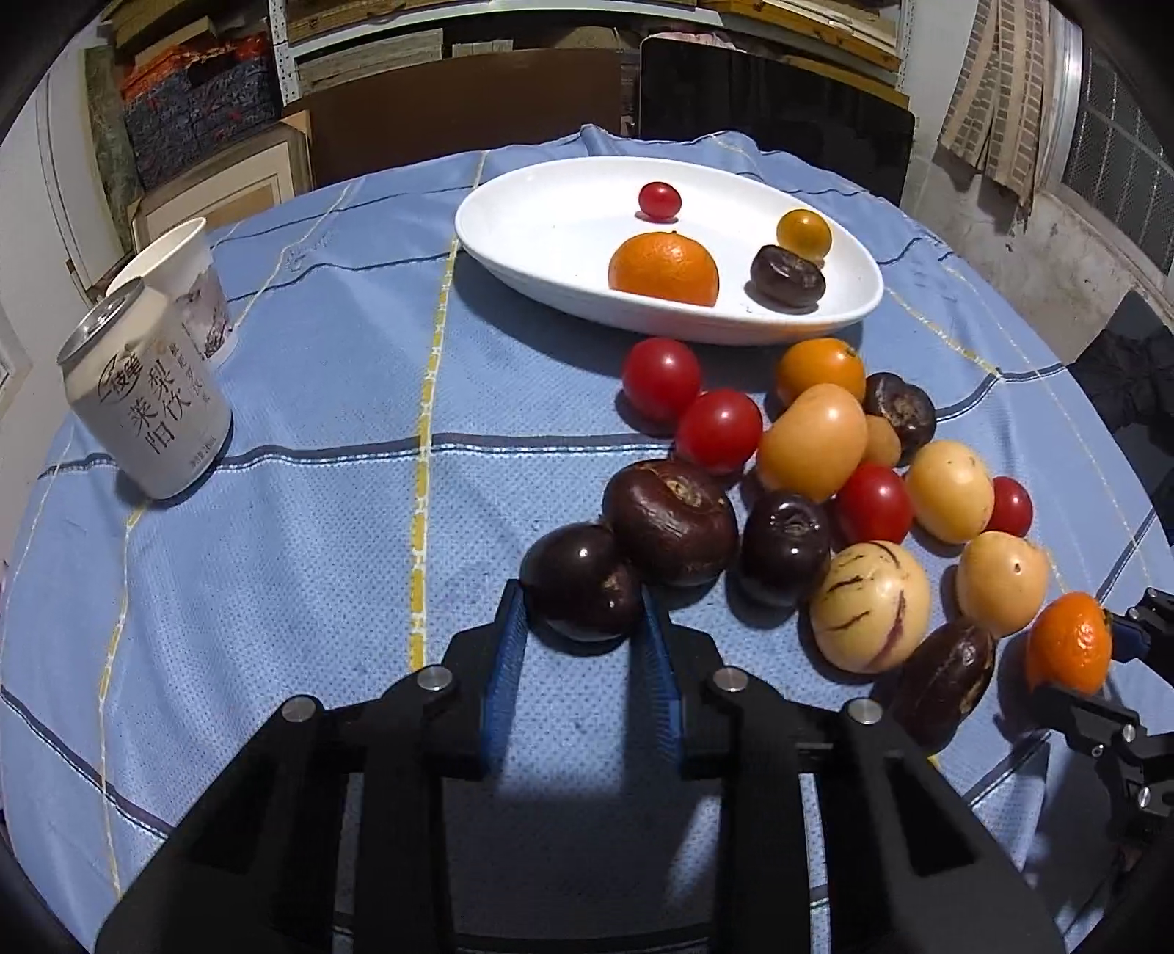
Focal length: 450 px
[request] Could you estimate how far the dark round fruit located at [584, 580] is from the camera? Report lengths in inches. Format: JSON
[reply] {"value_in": 4.2}
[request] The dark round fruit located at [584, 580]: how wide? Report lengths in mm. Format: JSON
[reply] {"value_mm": 28}
